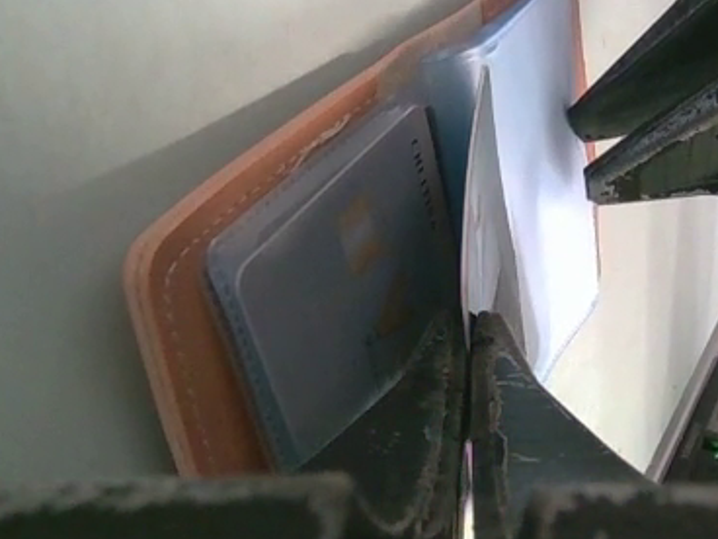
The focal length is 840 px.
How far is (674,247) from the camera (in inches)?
14.37

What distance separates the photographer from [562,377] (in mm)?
256

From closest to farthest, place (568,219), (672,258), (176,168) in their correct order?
(176,168)
(568,219)
(672,258)

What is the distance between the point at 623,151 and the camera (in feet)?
0.61

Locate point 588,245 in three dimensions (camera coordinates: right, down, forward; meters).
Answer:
(0.063, -0.007, 0.223)

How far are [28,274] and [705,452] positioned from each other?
42.1 centimetres

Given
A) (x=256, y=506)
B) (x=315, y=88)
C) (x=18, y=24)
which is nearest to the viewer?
(x=256, y=506)

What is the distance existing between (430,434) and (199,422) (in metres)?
0.04

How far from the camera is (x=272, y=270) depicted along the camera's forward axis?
0.12 meters

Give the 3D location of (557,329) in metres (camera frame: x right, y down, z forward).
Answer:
(0.051, 0.015, 0.210)

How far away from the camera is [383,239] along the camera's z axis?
138 millimetres

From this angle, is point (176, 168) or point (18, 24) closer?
point (18, 24)

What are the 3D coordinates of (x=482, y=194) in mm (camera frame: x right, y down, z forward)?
(24, -14, 158)

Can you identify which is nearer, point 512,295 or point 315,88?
point 315,88

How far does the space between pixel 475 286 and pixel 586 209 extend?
0.264 ft

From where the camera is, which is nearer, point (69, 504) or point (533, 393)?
point (69, 504)

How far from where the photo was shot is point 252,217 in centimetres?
11.3

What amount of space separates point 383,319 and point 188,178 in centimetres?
4.3

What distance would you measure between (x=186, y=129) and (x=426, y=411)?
4.8 cm

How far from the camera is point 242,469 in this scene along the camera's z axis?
12.1 cm

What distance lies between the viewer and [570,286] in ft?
0.70

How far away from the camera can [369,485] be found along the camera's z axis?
0.252 ft
